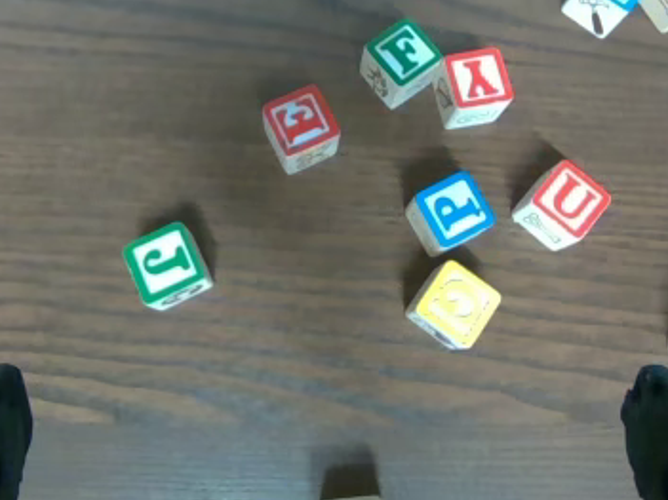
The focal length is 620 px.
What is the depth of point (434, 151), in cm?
33.5
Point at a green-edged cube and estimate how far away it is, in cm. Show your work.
Position in the image: (172, 276)
Edges: (151, 235), (183, 302)
Size in pixels = √((183 - 151)² + (302 - 235)²) = 74 px
Actual size ≈ 3.5 cm
Depth = focal length × actual size / size in pixels = 620 × 3.5 / 74 = 29.3 cm
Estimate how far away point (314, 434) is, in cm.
29.4
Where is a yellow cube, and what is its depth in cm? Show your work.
Position in the image: (451, 308)
Edges: (433, 335), (476, 276)
Size in pixels = √((476 - 433)² + (335 - 276)²) = 73 px
Actual size ≈ 3.4 cm
Depth = focal length × actual size / size in pixels = 620 × 3.4 / 73 = 28.9 cm
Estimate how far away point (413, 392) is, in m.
0.302
